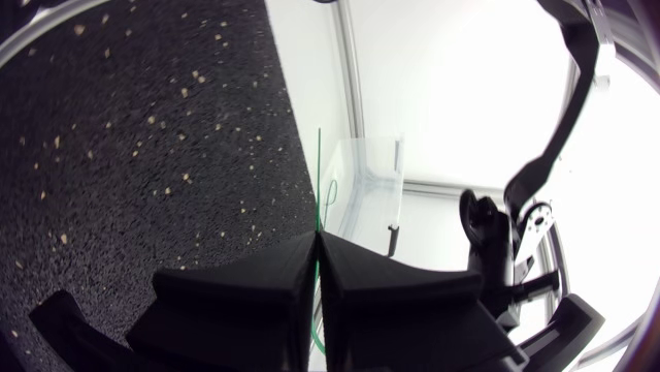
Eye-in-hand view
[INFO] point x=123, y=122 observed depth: 0.113 meters
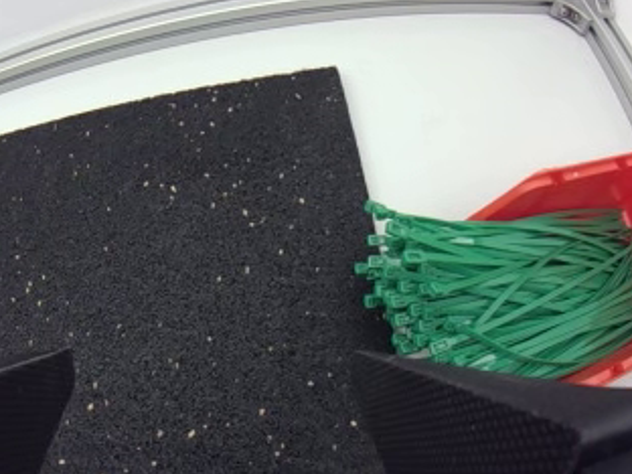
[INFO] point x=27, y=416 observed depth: 0.078 meters
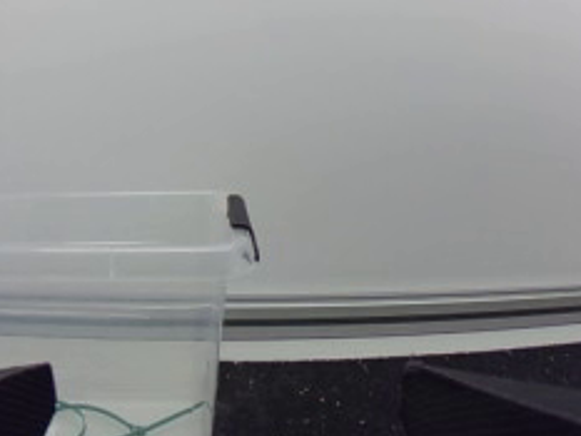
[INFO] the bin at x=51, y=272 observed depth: 0.271 meters
